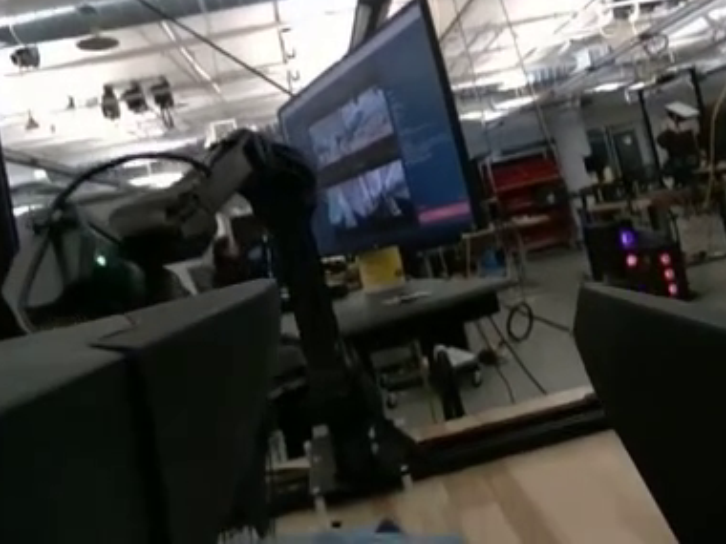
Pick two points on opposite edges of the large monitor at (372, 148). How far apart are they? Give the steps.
Physical size ≈ 43.6 cm
Edges: (347, 54), (399, 246)
Size in pixels = √((399 - 347)² + (246 - 54)²) = 199 px
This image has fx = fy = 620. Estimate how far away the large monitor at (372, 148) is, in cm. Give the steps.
Distance from the camera = focal length · physical size / size in pixels = 620 · 43.6 / 199 = 135.8 cm
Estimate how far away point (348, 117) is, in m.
1.387
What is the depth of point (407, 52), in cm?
117.7
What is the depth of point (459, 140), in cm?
109.5
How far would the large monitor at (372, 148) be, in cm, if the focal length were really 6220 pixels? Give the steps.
Distance from the camera = focal length · physical size / size in pixels = 6220 · 43.6 / 199 = 1362.8 cm
